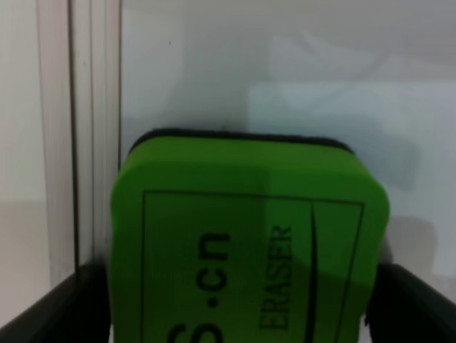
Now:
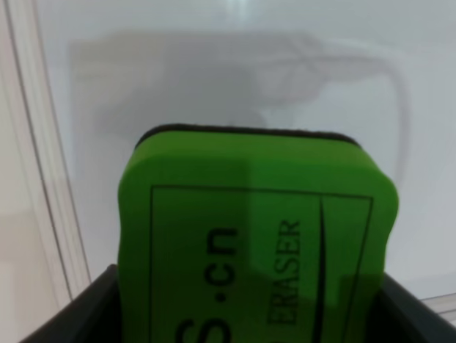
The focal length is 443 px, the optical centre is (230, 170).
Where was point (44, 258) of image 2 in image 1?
[47, 259]
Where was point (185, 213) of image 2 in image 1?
moved
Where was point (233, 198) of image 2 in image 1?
moved
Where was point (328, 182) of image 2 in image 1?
moved
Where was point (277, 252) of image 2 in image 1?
moved
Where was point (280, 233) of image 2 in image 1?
moved
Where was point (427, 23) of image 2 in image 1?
out of view
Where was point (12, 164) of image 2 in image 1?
[26, 92]
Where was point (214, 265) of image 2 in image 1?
moved
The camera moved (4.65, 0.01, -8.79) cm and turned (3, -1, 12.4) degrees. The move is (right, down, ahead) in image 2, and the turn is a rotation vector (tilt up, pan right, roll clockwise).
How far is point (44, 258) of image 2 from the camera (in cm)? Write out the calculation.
Match in image 1: (47, 259)
Lens distortion: small
Corrected for the turn = (47, 259) rotated by (-3, 1, -12.4) degrees = (79, 319)
Shift in y = 319 − 258 = 61 px
Pixels from centre = 319 − 170 = 149 px
Depth = (focal length × move down − pixels from centre × move ahead) / shift = (443 × 0.01 − 149 × (-8.79)) / 61 = (4.43 − (-1309.71)) / 61 = 1314.14 / 61 = 21.5 cm
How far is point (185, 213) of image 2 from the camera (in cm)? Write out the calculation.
Match in image 1: it moved, so can't triangulate
Depth by eye ≈ 8.4 cm
